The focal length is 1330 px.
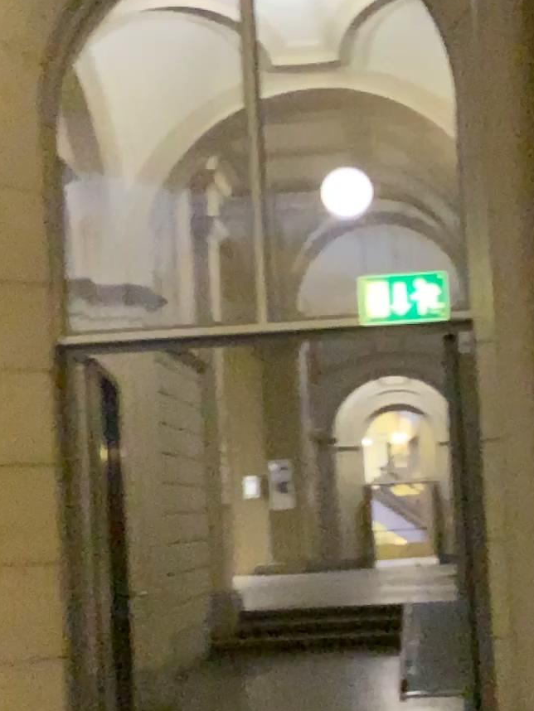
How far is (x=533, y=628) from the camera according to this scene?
4.47m

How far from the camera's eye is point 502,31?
15.6 ft

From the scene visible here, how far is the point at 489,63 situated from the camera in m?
4.72

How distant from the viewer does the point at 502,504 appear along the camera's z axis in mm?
4520

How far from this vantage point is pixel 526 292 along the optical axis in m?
4.63

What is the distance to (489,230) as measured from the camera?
4.63 m

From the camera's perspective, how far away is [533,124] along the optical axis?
476 cm

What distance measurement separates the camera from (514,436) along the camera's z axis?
4.53 metres

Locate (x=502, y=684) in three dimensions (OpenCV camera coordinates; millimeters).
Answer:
(813, 1138, 4509)

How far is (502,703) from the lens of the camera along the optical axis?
14.8 feet
